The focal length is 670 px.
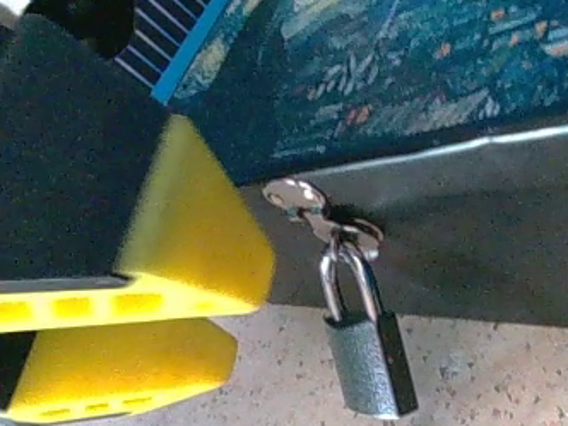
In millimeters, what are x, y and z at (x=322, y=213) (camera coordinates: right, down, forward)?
(10, 0, 180)

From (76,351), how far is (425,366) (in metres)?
0.110

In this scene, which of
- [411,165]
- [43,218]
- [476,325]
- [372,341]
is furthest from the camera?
[476,325]

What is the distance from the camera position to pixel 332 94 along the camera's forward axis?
181 mm

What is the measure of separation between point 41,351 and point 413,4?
5.37 inches

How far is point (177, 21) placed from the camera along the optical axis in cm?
75.2

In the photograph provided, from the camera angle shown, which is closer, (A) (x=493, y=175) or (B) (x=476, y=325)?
(A) (x=493, y=175)

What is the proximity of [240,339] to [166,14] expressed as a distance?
523mm

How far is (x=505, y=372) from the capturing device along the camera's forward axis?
19.3 centimetres

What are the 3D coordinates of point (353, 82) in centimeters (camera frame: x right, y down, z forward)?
(1.8, -3.3, 17.6)

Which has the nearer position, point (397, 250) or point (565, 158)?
point (565, 158)

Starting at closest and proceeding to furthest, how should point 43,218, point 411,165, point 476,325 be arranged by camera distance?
point 43,218, point 411,165, point 476,325

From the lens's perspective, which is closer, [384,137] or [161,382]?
[384,137]

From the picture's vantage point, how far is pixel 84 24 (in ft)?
0.654

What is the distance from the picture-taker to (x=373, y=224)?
0.184 metres

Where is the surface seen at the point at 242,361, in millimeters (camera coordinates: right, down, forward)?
(-19, 67, 298)

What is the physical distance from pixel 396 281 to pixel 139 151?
11.4 cm

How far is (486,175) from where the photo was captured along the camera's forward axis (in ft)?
0.434

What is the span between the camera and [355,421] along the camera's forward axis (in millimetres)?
226

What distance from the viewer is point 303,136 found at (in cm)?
18.0

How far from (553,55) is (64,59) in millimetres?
89

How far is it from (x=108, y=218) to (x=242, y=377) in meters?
0.189

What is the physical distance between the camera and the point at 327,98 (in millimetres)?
182
